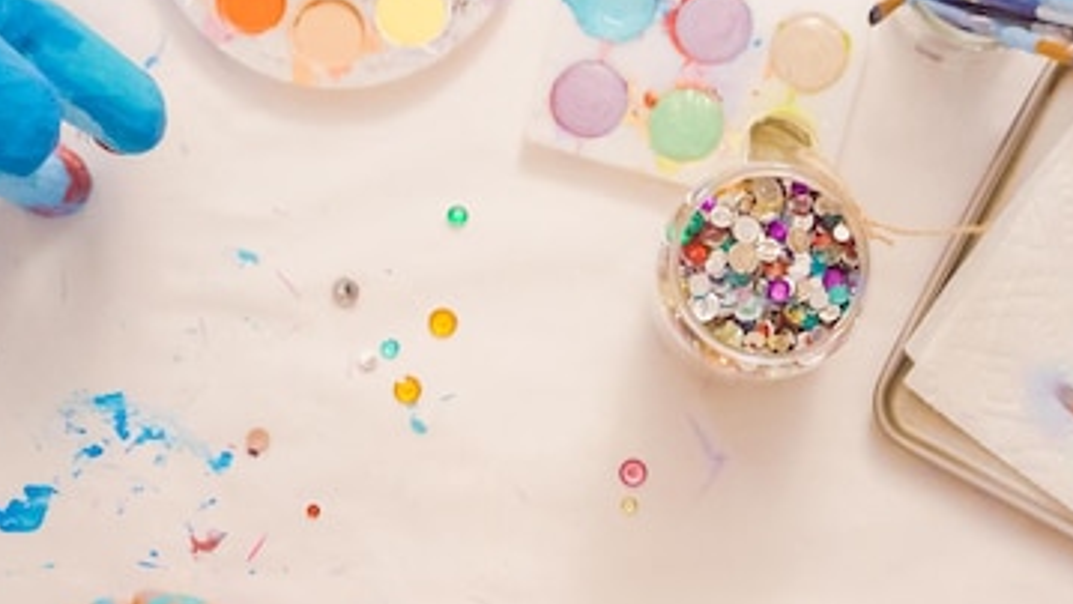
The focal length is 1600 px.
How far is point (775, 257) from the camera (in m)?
0.706
